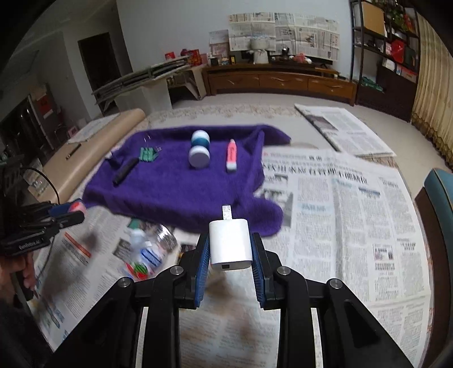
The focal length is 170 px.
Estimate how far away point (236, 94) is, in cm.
185.4
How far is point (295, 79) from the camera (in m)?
1.545
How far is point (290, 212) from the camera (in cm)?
22.4
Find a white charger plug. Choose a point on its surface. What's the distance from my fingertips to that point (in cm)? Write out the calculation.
Where the fingertips would meet: pixel (231, 241), depth ≈ 12.9 cm
White charger plug: pixel (230, 245), depth ≈ 10.1 cm
Forward = object depth - fingertip depth = 10.1 - 12.9 = -2.8 cm
Right of the fingertips ≈ -0.1 cm
Down from the fingertips ≈ -0.5 cm
Total distance = √(forward² + right² + down²) = √((-2.8)² + (-0.1)² + (-0.5)²) = 2.8 cm
